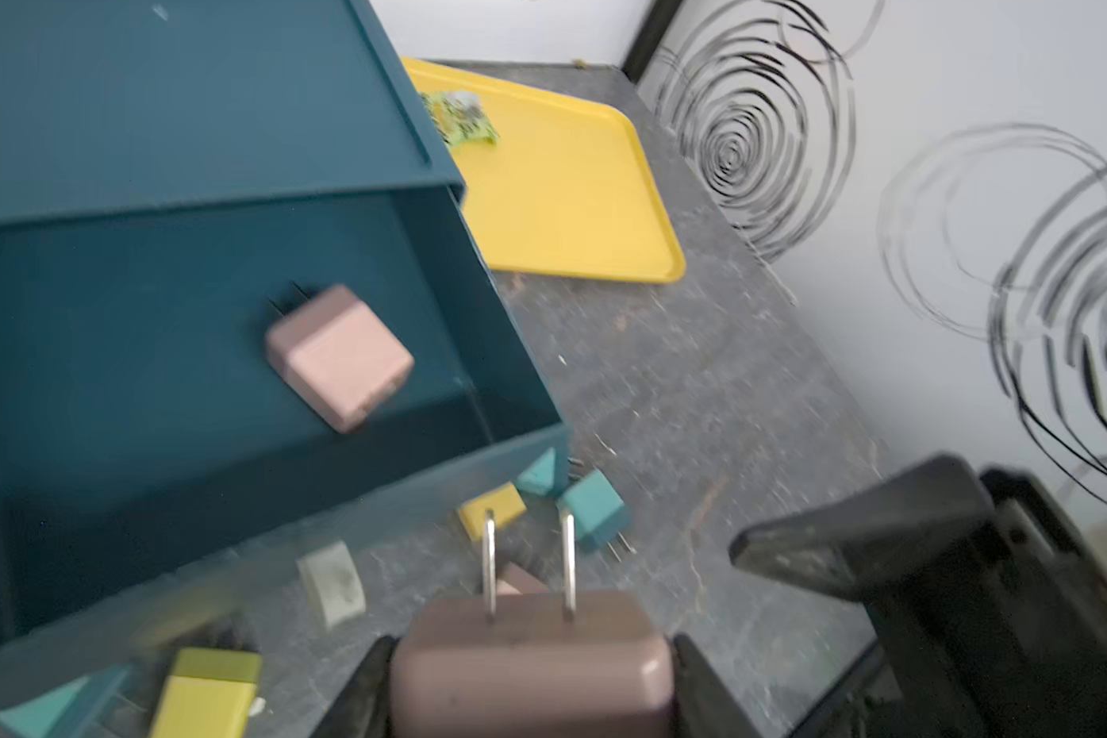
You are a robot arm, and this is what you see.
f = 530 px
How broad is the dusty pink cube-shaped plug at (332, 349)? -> 1.9 inches
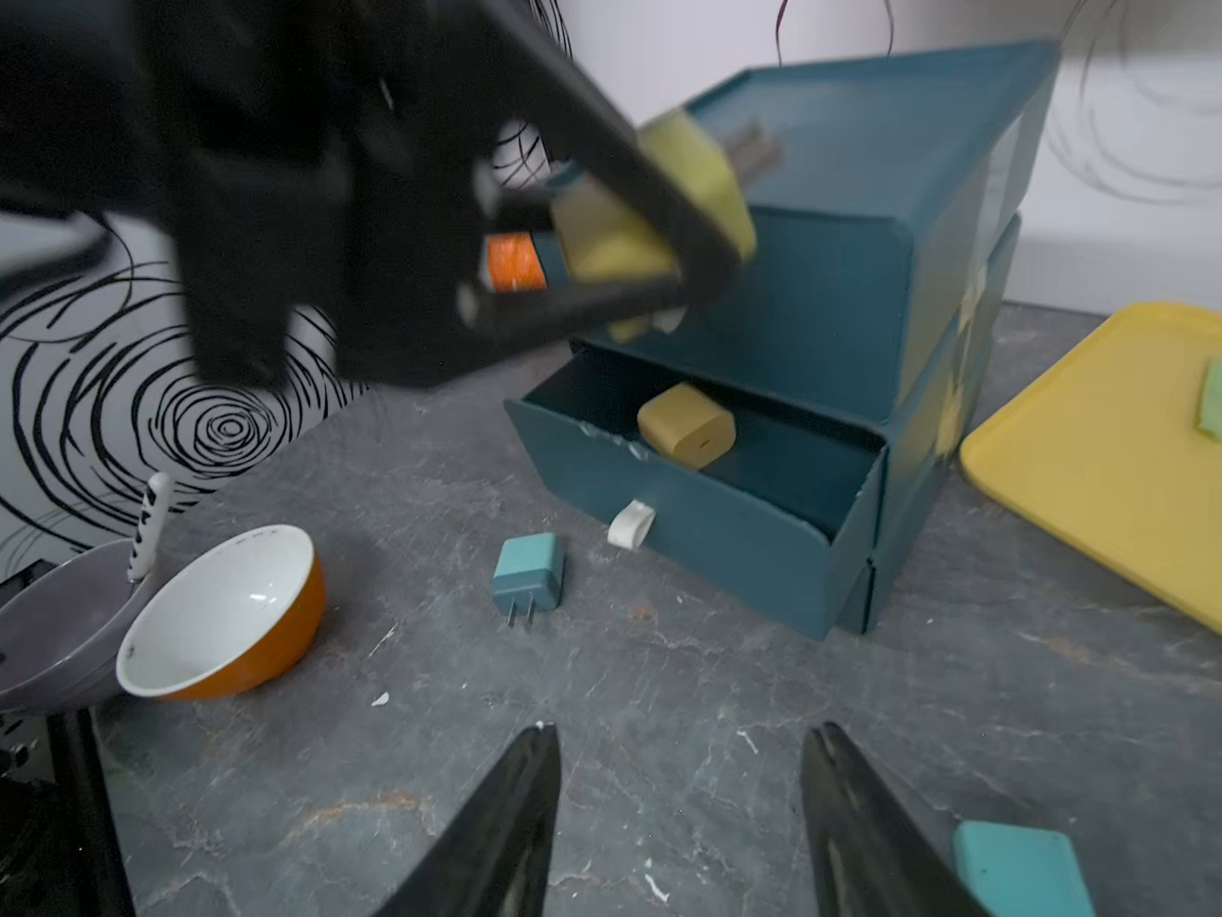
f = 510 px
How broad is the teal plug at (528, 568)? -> 1.8 inches
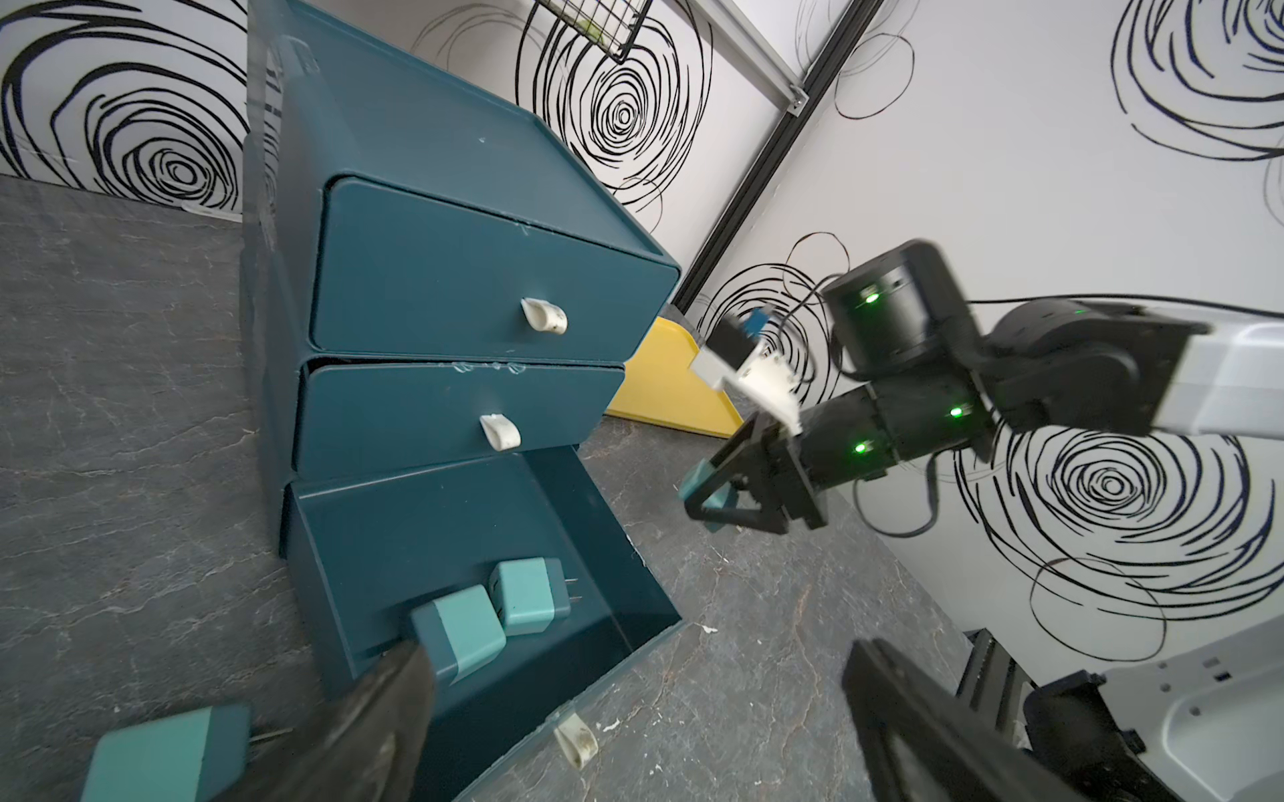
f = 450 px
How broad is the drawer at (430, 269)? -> 2.7 inches
